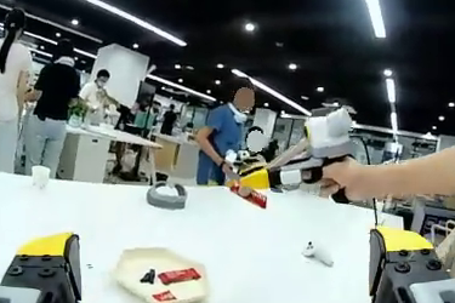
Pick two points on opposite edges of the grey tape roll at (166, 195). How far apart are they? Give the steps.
Physical span: about 16.1 cm
Edges: (147, 193), (186, 197)
Span in pixels = sqrt((186 - 147)^2 + (197 - 193)^2) = 39 px
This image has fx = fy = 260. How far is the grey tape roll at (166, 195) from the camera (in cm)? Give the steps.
Depth = focal length * physical span / span in pixels = 260 * 16.1 / 39 = 107.3 cm
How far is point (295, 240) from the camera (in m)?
0.880
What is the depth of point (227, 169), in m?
1.762
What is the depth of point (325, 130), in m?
0.373
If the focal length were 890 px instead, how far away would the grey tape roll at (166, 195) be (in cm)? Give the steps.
Depth = focal length * physical span / span in pixels = 890 * 16.1 / 39 = 367.4 cm
